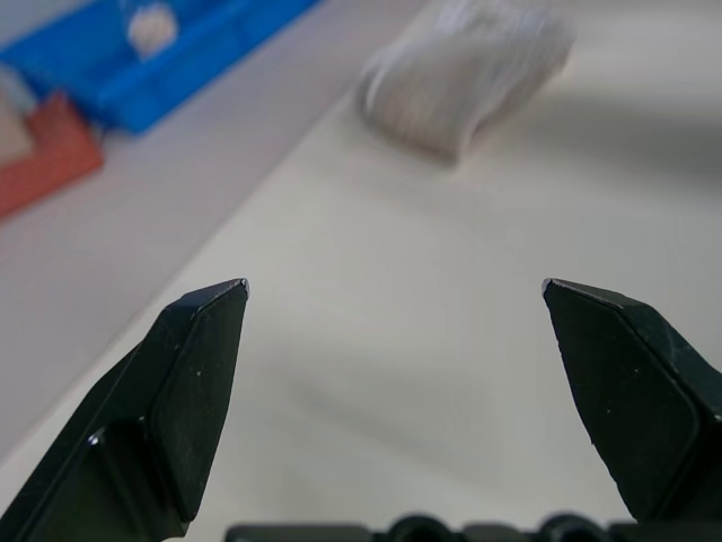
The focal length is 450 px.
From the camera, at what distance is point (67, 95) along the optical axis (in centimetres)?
42.8

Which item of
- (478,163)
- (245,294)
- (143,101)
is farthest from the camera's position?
(143,101)

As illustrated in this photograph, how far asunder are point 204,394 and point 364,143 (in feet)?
1.01

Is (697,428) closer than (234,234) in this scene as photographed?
Yes

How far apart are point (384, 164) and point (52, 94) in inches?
14.19

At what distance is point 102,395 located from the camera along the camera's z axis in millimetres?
61

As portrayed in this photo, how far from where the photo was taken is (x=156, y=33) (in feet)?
1.68

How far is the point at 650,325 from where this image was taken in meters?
0.07

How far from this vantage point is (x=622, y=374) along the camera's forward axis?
0.243 ft

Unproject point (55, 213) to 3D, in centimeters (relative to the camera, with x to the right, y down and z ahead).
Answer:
(-27.3, -5.3, 39.8)

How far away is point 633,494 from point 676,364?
24 mm

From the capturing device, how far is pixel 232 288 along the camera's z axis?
0.303ft

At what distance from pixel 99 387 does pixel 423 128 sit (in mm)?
323

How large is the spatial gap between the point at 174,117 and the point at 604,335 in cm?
47.4

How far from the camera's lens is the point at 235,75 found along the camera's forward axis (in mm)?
486

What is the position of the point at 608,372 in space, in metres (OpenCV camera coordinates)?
(0.044, 0.018, 0.078)

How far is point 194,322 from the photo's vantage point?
0.236 ft

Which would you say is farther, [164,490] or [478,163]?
[478,163]

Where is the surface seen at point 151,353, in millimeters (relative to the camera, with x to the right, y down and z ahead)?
(-31, 12, 66)

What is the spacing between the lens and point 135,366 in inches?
2.52

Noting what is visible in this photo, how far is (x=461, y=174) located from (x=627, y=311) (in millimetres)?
249

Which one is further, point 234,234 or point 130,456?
point 234,234

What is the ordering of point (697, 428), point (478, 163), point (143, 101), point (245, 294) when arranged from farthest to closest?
point (143, 101)
point (478, 163)
point (245, 294)
point (697, 428)
